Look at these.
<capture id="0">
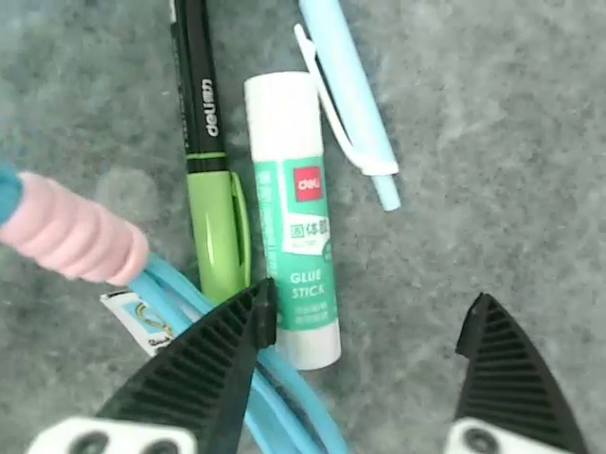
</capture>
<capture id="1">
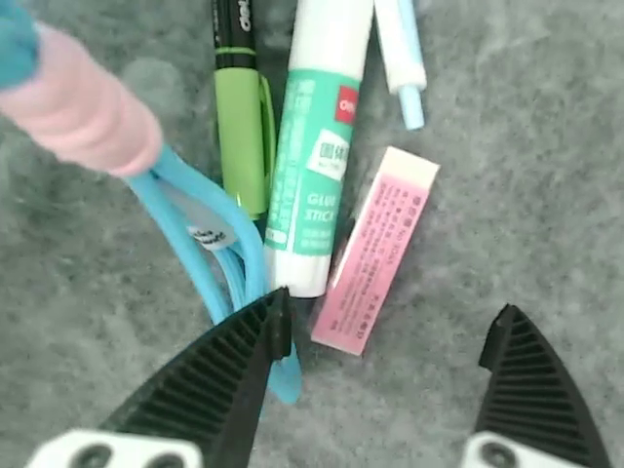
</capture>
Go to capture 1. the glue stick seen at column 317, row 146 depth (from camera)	4.8in
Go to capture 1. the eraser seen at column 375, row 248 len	2.5in
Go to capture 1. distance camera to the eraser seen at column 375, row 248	5.2in
